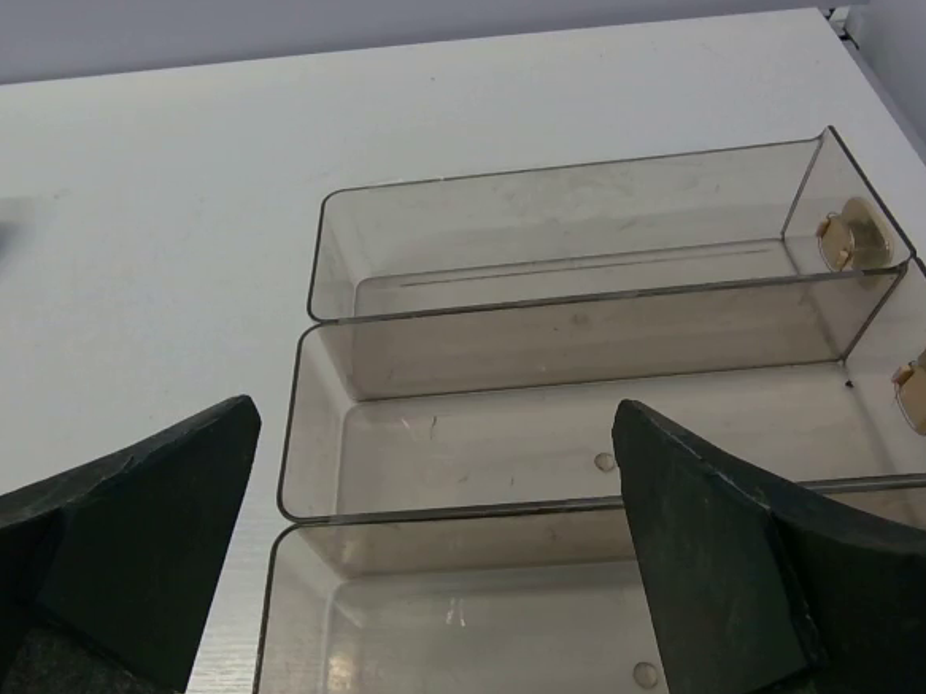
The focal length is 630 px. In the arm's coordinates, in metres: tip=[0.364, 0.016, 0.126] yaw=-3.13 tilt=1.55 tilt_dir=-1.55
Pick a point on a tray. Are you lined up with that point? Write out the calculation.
Tray: at (569, 300)
Where the gripper would land if it went straight down: (467, 529)
Error right in the picture ≈ 0.040 m
Error up in the picture ≈ 0.075 m
Picture right, in the arm's axes = (cos(yaw), sin(yaw)) = (cos(-3.13), sin(-3.13)) = (-1.000, -0.012)
Picture up, in the arm's axes = (-sin(yaw), cos(yaw)) = (0.012, -1.000)
Move = error right × picture right + error up × picture up = 0.040 × (-1.000, -0.012) + 0.075 × (0.012, -1.000) = (-0.039, -0.075) m
Target = tip + move = (0.364, 0.016) + (-0.039, -0.075) = (0.325, -0.059) m
Distance to move = √((-0.039)² + (-0.075)²) = 0.085 m
Lined up (within 0.02 m)? 0.085 ≥ 0.02, so no
